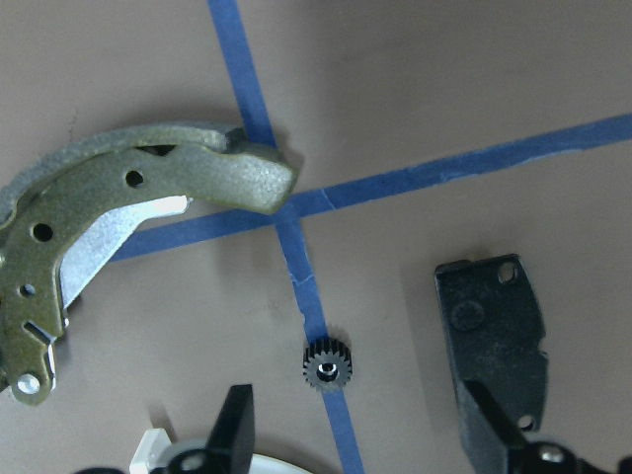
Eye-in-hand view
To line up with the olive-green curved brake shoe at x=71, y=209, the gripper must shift left.
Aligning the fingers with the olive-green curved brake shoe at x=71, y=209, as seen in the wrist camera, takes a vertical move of 7 cm up.
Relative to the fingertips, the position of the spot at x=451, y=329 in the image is higher.
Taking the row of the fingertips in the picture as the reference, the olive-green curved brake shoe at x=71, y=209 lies above it.
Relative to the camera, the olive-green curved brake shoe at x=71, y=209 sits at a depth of 16 cm.
